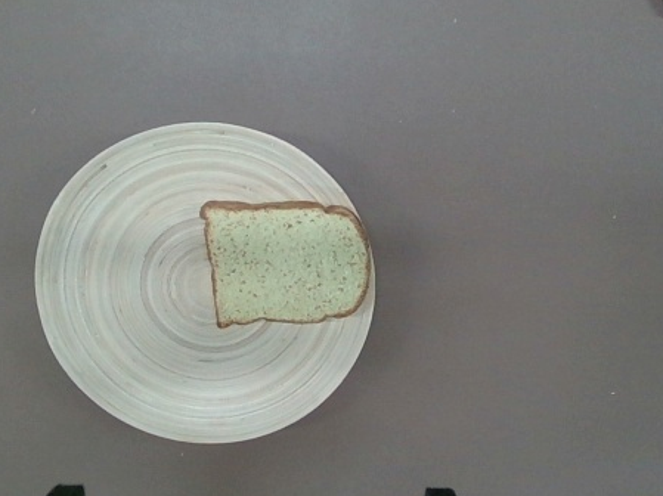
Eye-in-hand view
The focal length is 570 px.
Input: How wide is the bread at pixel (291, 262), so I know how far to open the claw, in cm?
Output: Roughly 14.1 cm
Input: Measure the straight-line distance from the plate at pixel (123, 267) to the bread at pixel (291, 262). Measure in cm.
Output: Roughly 15.6 cm
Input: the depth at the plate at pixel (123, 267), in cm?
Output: Roughly 52.3 cm
